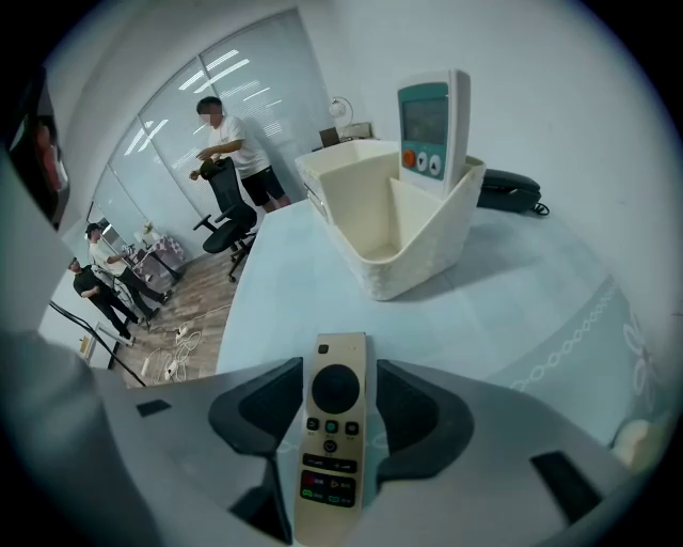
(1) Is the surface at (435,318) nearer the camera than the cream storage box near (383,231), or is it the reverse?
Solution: The surface at (435,318)
